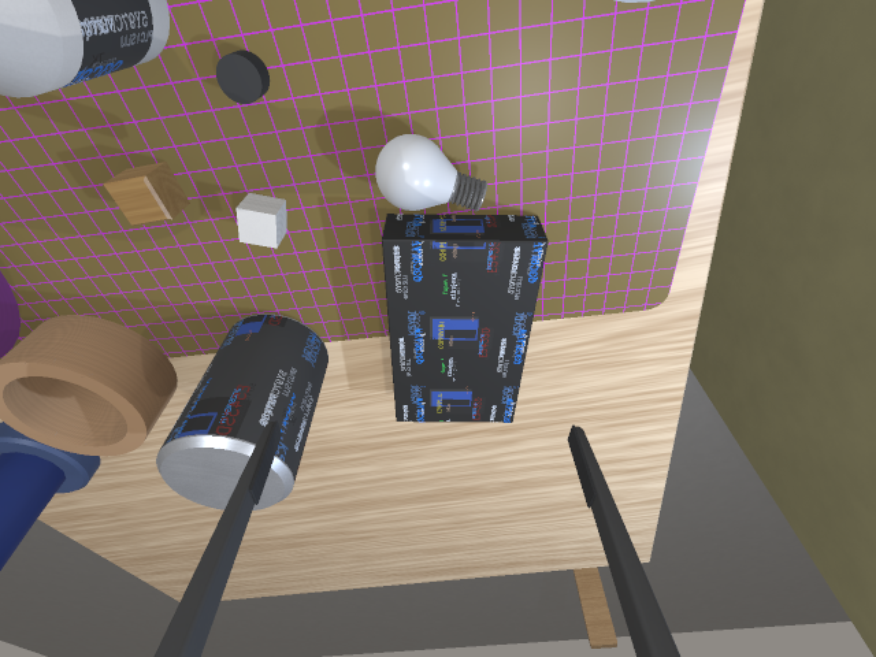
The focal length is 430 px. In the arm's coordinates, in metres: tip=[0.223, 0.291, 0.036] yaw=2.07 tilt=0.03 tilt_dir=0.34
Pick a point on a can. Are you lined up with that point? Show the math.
Can: at (238, 408)
Where the gripper would land: (430, 256)
Offset right in the picture ≈ -0.104 m
Offset up in the picture ≈ -0.067 m
Picture right, in the arm's axes = (cos(yaw), sin(yaw)) = (cos(2.07), sin(2.07)) = (-0.479, 0.878)
Picture up, in the arm's axes = (-sin(yaw), cos(yaw)) = (-0.878, -0.479)
Move = offset right × picture right + offset up × picture up = -0.104 × (-0.479, 0.878) + (-0.067) × (-0.878, -0.479) = (0.109, -0.059) m
New position = tip + move = (0.223, 0.291) + (0.109, -0.059) = (0.332, 0.232) m
Length of the move = √(0.109² + (-0.059)²) = 0.124 m
Lined up (within 0.02 m)? 0.124 ≥ 0.02, so no
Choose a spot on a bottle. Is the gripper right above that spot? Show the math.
Bottle: at (75, 41)
Where the gripper would land: (430, 256)
Offset right in the picture ≈ -0.122 m
Offset up in the picture ≈ 0.098 m
Picture right, in the arm's axes = (cos(yaw), sin(yaw)) = (cos(2.07), sin(2.07)) = (-0.479, 0.878)
Picture up, in the arm's axes = (-sin(yaw), cos(yaw)) = (-0.878, -0.479)
Move = offset right × picture right + offset up × picture up = -0.122 × (-0.479, 0.878) + 0.098 × (-0.878, -0.479) = (-0.028, -0.154) m
New position = tip + move = (0.223, 0.291) + (-0.028, -0.154) = (0.195, 0.137) m
Length of the move = √((-0.028)² + (-0.154)²) = 0.157 m
Lined up (within 0.02 m)? 0.157 ≥ 0.02, so no
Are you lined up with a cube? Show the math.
Cube: at (262, 221)
Where the gripper would land: (430, 256)
Offset right in the picture ≈ -0.094 m
Offset up in the picture ≈ 0.012 m
Picture right, in the arm's axes = (cos(yaw), sin(yaw)) = (cos(2.07), sin(2.07)) = (-0.479, 0.878)
Picture up, in the arm's axes = (-sin(yaw), cos(yaw)) = (-0.878, -0.479)
Move = offset right × picture right + offset up × picture up = -0.094 × (-0.479, 0.878) + 0.012 × (-0.878, -0.479) = (0.034, -0.088) m
New position = tip + move = (0.223, 0.291) + (0.034, -0.088) = (0.257, 0.203) m
Length of the move = √(0.034² + (-0.088)²) = 0.094 m
Lined up (within 0.02 m)? 0.094 ≥ 0.02, so no
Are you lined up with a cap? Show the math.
Cap: at (242, 77)
Where the gripper would land: (430, 256)
Offset right in the picture ≈ -0.089 m
Offset up in the picture ≈ 0.081 m
Picture right, in the arm's axes = (cos(yaw), sin(yaw)) = (cos(2.07), sin(2.07)) = (-0.479, 0.878)
Picture up, in the arm's axes = (-sin(yaw), cos(yaw)) = (-0.878, -0.479)
Move = offset right × picture right + offset up × picture up = -0.089 × (-0.479, 0.878) + 0.081 × (-0.878, -0.479) = (-0.028, -0.117) m
New position = tip + move = (0.223, 0.291) + (-0.028, -0.117) = (0.195, 0.174) m
Length of the move = √((-0.028)² + (-0.117)²) = 0.120 m
Lined up (within 0.02 m)? 0.120 ≥ 0.02, so no
